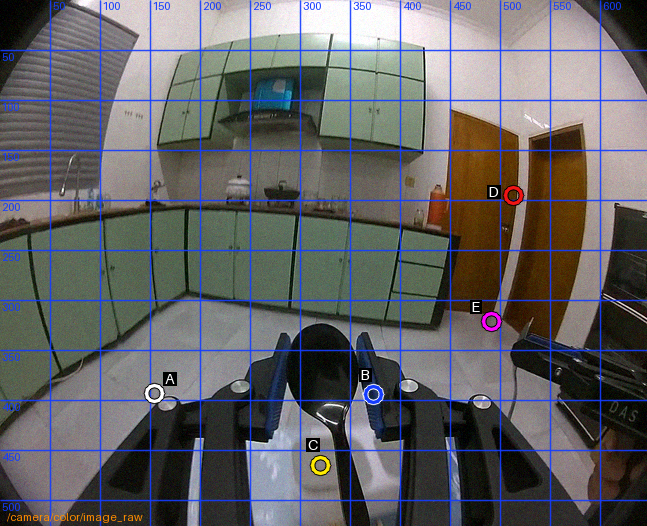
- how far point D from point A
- approx 3.28m
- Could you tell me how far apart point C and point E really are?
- approx 2.52m
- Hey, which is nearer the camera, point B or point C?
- point B
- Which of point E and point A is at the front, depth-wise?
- The closer one is point A.
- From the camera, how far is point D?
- That's 1.93m.
